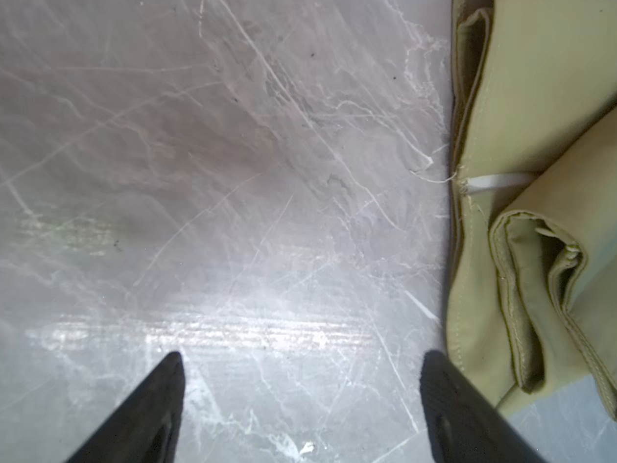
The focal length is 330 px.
Determine if the olive skirt at (584, 149) is positioned left of the end effector.

nope

By how much should the gripper move forward to bring its tips level with the olive skirt at (584, 149) in centimeters?

around 11.3 cm

Wrist camera view: which way, up or down, to aim the gripper at the olive skirt at (584, 149)?

up

